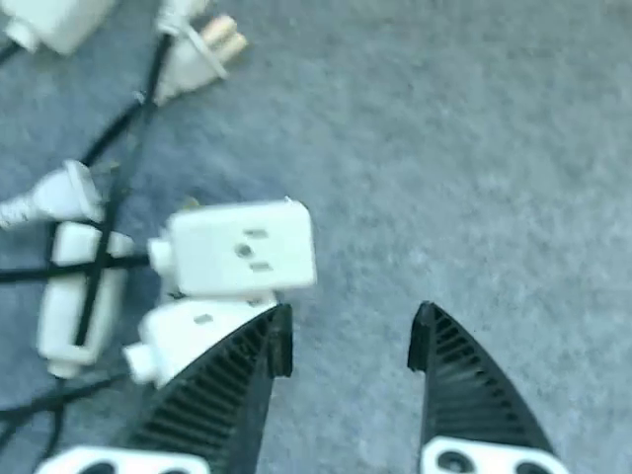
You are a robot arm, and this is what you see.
The actual distance between the point at (x=458, y=109) and the point at (x=124, y=162) is close to 14.7 cm.
From where the picture was taken, the point at (x=271, y=25) is about 20.4 cm away.
Between the point at (x=455, y=412) and the point at (x=486, y=66), the more distant from the lens is the point at (x=486, y=66).
The camera sees the point at (x=124, y=162) at a depth of 19.0 cm.
The range from the camera to the point at (x=372, y=299) is 19.0 cm.
As the crow flies, the point at (x=372, y=299) to the point at (x=455, y=412) is 10.2 cm.
Seen from the camera, the point at (x=458, y=109) lies at a depth of 20.0 cm.
